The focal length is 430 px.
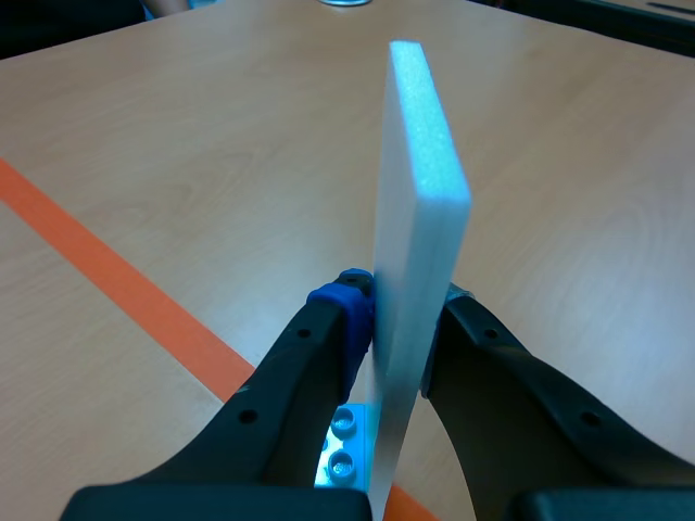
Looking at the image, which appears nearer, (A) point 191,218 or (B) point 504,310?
(B) point 504,310

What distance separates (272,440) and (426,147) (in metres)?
0.06

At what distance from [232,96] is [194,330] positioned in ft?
0.76

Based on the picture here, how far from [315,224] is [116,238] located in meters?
0.11

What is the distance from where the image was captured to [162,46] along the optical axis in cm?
41.3

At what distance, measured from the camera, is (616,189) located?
0.29 metres

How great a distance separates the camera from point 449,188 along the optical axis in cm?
6.5

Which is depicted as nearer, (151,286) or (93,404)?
(93,404)

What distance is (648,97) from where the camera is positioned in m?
0.39

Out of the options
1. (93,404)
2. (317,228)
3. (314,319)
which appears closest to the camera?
(314,319)

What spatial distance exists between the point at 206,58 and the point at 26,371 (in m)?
0.33

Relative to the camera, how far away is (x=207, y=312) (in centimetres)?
20.7

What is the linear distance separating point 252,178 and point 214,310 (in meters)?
0.11

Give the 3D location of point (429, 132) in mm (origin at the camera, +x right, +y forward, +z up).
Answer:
(14, 77, 25)

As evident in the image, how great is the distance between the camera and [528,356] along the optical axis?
90 millimetres

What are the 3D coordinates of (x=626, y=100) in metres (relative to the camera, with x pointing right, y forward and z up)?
(0.251, 0.387, 0.155)

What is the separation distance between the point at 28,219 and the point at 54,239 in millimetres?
26

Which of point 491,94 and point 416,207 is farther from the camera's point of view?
point 491,94

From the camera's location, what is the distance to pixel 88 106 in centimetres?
33.1

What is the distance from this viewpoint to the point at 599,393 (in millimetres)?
188

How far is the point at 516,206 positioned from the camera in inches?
10.74

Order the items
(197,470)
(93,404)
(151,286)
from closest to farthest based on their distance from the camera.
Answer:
1. (197,470)
2. (93,404)
3. (151,286)

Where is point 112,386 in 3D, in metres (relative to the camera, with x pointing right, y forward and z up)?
(-0.101, 0.179, -0.050)
